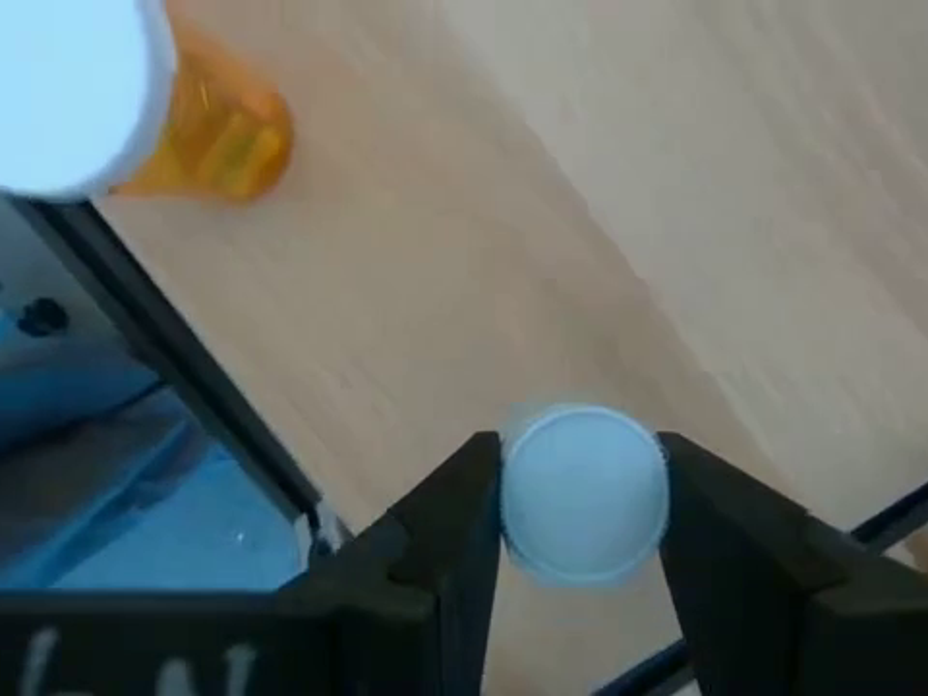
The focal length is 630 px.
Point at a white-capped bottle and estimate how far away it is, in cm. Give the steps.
Position in the image: (580, 492)
Edge pixels: (583, 402), (587, 584)
Apparent size = √((587 − 583)² + (584 − 402)²) = 182 px
Real size ≈ 2.6 cm
Distance = focal length × real size ÷ apparent size = 630 × 2.6 ÷ 182 = 9.0 cm
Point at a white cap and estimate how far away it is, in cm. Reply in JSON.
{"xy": [43, 87], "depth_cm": 10.2}
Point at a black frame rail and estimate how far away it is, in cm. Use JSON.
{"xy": [198, 377], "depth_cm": 20.2}
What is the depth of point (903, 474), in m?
0.170
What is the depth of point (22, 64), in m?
0.102
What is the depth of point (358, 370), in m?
0.174
